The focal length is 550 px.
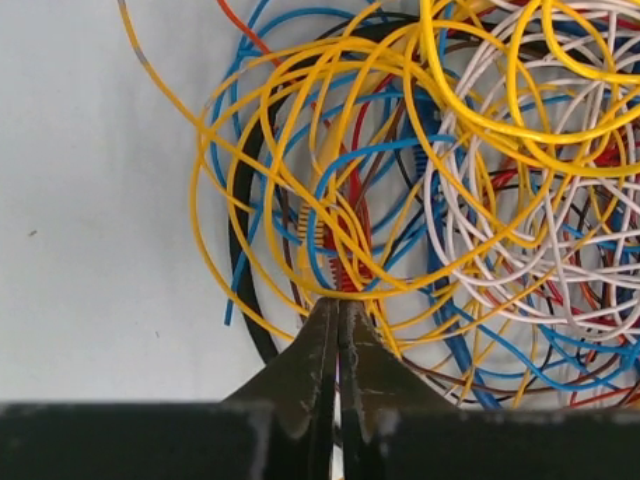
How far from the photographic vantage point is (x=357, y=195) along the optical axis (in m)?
0.19

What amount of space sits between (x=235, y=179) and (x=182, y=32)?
51mm

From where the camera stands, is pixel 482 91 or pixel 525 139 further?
pixel 482 91

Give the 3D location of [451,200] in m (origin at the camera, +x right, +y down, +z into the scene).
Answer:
(0.041, -0.012, 0.171)

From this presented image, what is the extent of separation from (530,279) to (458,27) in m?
0.09

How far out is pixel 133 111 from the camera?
0.19 meters

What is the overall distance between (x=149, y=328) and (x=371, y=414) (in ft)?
0.50

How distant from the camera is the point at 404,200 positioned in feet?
0.65

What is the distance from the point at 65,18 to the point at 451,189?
134 millimetres

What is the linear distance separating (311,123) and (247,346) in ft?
0.29

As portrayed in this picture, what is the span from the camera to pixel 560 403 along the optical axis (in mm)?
223

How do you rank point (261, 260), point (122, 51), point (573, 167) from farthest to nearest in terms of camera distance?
point (261, 260), point (122, 51), point (573, 167)

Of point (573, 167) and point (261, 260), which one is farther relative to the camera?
point (261, 260)

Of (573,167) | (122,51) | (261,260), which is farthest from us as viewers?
(261,260)

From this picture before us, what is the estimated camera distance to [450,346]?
0.21m

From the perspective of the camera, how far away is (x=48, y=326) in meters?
0.20

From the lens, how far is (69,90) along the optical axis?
0.18 metres

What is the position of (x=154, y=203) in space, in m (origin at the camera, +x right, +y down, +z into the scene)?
(-0.058, -0.013, 0.195)

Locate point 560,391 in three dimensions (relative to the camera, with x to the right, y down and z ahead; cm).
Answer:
(10.0, 6.3, 22.2)

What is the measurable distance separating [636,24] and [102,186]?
7.42 inches

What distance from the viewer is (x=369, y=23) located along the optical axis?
18.0 centimetres

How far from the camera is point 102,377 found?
21.0 cm
